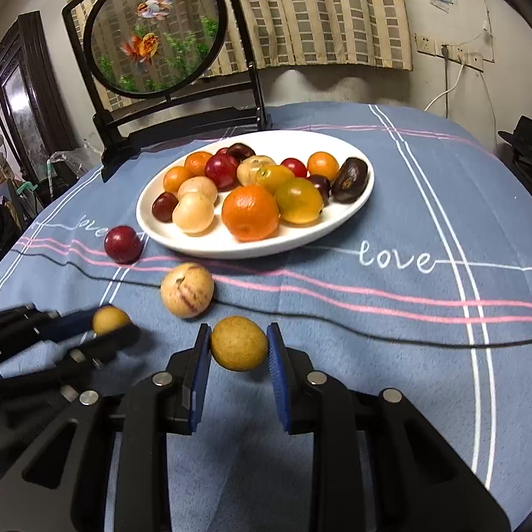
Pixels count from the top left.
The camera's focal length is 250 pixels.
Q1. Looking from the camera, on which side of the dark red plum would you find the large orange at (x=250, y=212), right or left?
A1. right

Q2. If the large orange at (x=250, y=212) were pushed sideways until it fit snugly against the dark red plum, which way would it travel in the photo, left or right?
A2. left

